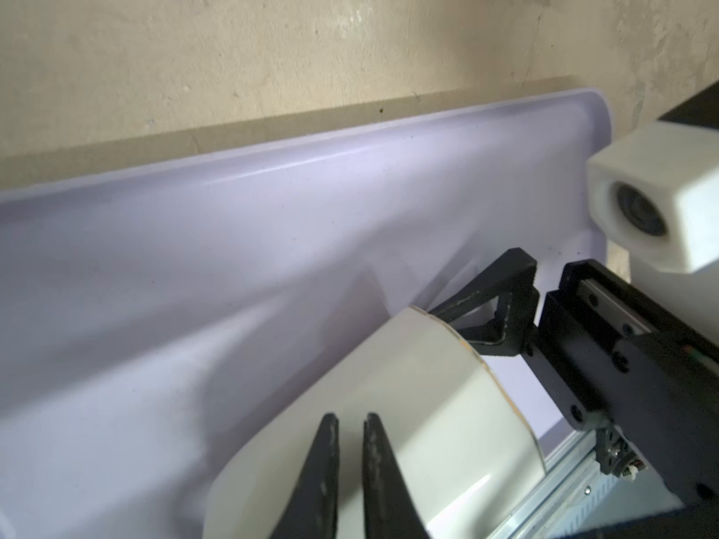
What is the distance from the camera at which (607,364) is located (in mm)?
135

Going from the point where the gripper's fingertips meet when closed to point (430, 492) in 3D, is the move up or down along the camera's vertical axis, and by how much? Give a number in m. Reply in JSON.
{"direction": "down", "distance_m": 0.021}

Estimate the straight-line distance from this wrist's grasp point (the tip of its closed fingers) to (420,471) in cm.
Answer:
2.7

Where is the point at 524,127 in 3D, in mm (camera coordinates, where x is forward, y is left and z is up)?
(193, -106, 86)

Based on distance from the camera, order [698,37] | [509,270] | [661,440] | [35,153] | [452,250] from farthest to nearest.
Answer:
[698,37] → [452,250] → [509,270] → [661,440] → [35,153]

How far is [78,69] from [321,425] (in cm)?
13.1

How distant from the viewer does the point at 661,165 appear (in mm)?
83

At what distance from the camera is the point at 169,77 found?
10.5 cm

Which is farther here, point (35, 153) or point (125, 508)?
point (125, 508)

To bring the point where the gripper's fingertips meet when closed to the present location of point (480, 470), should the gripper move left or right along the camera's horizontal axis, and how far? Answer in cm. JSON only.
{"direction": "right", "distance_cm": 4.2}

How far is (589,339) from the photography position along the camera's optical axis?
0.467 feet

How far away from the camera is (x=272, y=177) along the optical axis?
126mm

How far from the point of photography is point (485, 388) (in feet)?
0.368

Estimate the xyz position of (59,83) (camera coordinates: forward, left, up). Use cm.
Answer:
(9.3, 9.5, 5.5)

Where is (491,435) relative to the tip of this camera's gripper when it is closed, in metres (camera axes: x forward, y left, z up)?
(0.011, -0.047, -0.006)

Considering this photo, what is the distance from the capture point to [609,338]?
0.454 ft

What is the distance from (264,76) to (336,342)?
11.6 centimetres

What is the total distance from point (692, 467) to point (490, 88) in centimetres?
18.2

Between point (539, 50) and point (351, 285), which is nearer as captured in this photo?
point (351, 285)

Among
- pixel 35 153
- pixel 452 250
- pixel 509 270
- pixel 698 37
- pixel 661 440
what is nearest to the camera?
pixel 35 153

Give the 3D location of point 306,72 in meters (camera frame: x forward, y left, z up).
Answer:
(0.127, 0.023, 0.079)

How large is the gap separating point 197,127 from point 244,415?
0.381 ft

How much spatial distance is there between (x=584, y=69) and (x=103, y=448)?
1.124ft

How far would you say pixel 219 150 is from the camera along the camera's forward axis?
0.117 meters

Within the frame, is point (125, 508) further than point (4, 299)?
Yes

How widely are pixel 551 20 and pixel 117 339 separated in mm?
287

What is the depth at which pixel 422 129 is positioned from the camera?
0.156m
